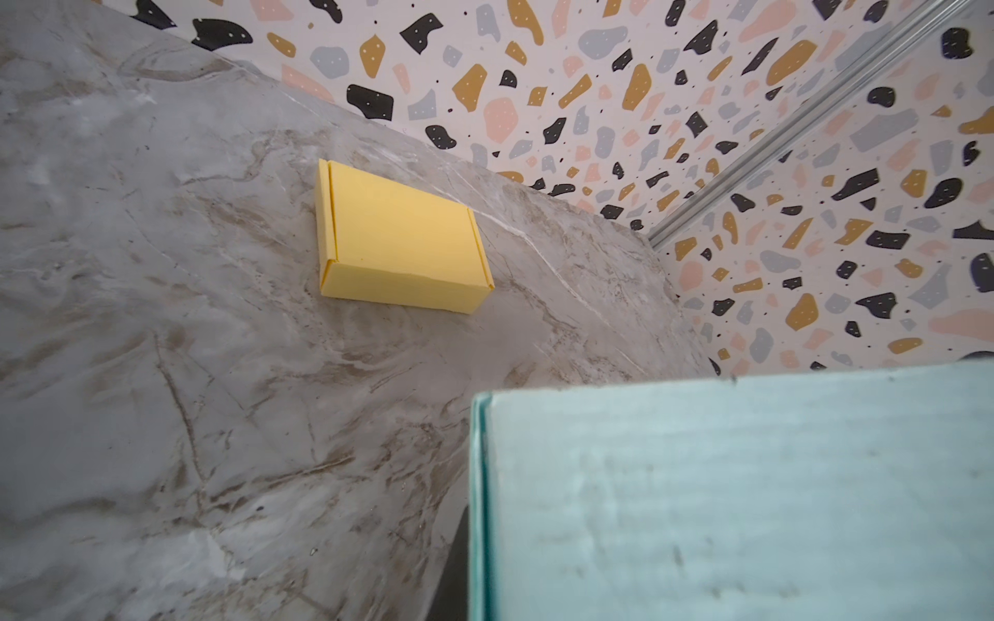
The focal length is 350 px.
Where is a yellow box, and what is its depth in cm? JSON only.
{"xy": [398, 240], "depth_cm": 30.0}
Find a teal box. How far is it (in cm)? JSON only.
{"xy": [785, 497], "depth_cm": 5.6}
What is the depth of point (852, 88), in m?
0.58
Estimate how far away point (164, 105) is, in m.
0.28
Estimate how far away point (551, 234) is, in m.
0.55
